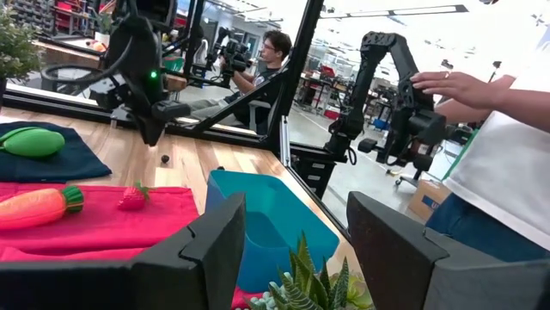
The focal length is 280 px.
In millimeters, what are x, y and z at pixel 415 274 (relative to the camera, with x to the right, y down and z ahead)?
(33, 27, 65)

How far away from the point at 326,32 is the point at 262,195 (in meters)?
4.323

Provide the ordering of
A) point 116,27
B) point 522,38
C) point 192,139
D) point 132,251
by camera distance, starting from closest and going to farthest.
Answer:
point 132,251 < point 116,27 < point 192,139 < point 522,38

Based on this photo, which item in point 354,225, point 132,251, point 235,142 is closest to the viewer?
point 354,225

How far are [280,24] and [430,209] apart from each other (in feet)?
9.481

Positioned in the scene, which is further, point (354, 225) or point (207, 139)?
point (207, 139)

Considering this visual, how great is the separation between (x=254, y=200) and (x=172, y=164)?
0.204 meters

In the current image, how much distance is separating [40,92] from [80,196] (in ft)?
1.659

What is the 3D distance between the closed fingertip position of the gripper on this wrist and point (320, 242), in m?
0.282

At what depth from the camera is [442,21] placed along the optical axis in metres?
3.572

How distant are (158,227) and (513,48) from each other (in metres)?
4.381

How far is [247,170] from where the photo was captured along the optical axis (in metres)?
0.650

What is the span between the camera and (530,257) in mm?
546

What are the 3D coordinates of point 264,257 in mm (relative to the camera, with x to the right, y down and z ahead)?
(-13, 104, 291)

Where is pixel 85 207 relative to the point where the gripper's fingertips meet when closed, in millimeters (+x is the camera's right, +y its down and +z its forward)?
(-263, 47, 255)

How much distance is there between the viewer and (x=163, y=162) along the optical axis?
22.20 inches

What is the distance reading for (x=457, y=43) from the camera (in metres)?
3.577

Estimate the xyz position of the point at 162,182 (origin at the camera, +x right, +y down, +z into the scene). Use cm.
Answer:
(-19.9, 4.4, 48.7)

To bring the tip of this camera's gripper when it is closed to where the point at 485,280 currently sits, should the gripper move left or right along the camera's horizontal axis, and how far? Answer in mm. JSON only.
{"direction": "right", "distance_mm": 25}

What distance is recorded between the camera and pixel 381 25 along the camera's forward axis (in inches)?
155.42

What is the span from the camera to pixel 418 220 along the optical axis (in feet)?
10.304

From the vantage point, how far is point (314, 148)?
94.1cm

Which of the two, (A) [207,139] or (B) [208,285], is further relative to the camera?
(A) [207,139]

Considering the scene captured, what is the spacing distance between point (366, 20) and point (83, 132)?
427.0cm

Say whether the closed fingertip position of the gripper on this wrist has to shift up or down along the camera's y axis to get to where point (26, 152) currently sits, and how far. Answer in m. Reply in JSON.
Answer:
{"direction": "up", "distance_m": 0.026}

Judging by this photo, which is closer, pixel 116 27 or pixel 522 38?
pixel 116 27

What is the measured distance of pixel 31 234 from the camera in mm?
300
